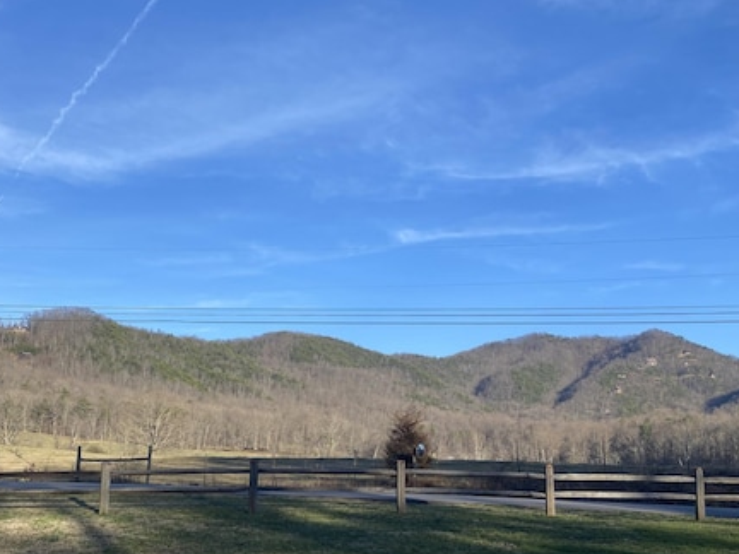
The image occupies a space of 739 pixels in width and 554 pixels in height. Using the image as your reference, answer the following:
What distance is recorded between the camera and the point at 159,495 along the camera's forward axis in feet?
67.9

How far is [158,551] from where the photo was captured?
12127 mm

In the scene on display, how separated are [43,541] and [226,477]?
98.3 feet

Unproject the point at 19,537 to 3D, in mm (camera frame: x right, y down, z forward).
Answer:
(-6380, 4769, 13329)

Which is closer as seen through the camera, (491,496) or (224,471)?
(224,471)

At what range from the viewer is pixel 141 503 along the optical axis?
19732 millimetres

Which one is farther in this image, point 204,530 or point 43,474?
point 43,474

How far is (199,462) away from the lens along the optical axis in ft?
179

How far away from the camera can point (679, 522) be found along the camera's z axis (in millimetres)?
16587

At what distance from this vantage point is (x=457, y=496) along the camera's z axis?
82.0 feet

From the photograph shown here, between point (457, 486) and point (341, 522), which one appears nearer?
point (341, 522)

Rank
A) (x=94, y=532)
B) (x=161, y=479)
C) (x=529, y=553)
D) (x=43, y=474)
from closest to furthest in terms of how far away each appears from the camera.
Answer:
(x=529, y=553) < (x=94, y=532) < (x=43, y=474) < (x=161, y=479)

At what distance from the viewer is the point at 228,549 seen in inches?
483

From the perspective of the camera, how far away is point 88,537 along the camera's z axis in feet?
44.1

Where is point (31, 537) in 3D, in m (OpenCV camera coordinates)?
(-6.16, 4.77, 13.33)

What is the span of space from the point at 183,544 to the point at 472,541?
508 centimetres

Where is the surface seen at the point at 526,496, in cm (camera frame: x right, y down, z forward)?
(496, 701, 2346)

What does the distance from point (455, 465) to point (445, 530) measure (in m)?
51.0

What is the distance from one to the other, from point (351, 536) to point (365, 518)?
2854 mm

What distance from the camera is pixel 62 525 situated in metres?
14.7

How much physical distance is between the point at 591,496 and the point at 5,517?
1345cm

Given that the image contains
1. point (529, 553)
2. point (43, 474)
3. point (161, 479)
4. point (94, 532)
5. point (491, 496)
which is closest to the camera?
point (529, 553)

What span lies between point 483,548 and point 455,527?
8.71 ft
